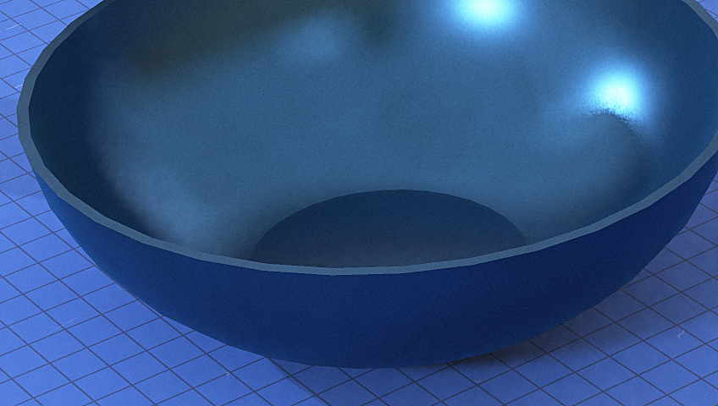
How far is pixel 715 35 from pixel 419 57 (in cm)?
10.0

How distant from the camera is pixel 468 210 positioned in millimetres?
783

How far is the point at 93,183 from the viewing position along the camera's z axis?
2.483ft

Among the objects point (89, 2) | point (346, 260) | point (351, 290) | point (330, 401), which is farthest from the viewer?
point (89, 2)

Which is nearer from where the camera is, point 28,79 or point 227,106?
point 28,79

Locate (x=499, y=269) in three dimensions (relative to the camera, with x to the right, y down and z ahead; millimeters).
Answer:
(32, 15, 662)

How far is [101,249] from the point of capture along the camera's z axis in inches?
27.25

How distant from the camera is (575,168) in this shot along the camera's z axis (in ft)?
2.569

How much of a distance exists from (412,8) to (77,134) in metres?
0.110

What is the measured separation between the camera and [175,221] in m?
0.772

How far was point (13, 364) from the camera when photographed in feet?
2.419

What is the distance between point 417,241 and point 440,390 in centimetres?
6.5

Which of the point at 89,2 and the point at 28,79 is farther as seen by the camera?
the point at 89,2

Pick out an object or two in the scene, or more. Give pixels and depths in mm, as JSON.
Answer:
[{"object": "bowl", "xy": [374, 163], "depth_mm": 804}]

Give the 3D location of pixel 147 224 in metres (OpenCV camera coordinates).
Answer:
(-0.056, 0.006, 0.764)

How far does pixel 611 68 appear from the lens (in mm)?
788

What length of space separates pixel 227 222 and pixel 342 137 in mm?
47

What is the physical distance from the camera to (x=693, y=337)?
731 mm
